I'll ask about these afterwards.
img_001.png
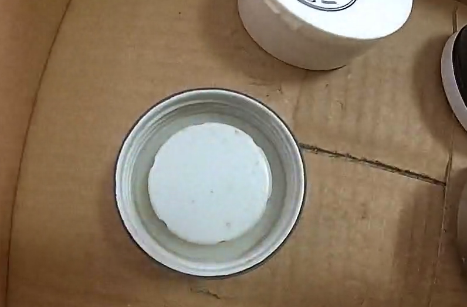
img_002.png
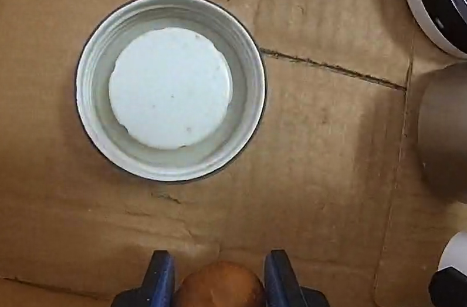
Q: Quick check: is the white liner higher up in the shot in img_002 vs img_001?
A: yes
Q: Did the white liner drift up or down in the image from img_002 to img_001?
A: down
